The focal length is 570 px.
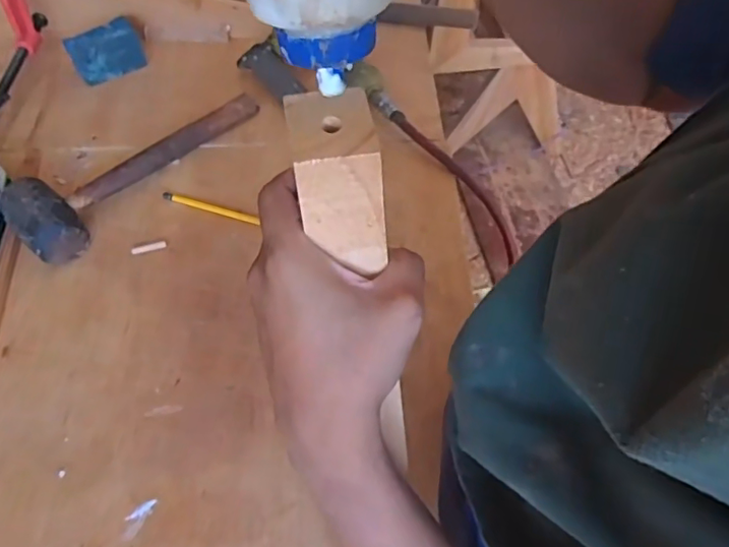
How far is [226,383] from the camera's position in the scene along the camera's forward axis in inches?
22.18

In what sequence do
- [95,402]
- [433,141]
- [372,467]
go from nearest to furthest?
[372,467]
[95,402]
[433,141]

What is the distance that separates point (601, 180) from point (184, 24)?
1342mm

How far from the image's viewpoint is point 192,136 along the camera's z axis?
0.704 metres

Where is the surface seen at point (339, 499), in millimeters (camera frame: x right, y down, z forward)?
(-13, 112, 281)

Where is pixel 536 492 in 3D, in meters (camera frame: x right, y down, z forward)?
(0.072, 0.091, 0.238)

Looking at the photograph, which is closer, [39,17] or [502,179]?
[39,17]

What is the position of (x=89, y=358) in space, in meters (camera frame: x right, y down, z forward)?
(-0.281, 0.087, 0.576)

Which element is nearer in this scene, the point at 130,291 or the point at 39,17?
the point at 130,291

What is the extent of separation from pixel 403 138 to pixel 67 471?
1.731ft

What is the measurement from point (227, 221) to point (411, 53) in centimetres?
38.2

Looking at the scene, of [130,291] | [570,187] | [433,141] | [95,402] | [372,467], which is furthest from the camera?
[570,187]

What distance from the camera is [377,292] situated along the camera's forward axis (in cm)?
28.6

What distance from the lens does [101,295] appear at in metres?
0.610

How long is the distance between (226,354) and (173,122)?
345mm

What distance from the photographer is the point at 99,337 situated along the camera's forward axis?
587 mm

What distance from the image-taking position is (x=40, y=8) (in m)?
0.797

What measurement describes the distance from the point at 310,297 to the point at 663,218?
0.508 ft

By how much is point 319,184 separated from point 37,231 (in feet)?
1.492

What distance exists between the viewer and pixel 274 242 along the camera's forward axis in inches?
10.92

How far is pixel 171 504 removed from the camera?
504 millimetres

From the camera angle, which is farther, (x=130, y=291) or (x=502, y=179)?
(x=502, y=179)

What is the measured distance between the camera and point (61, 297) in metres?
0.603
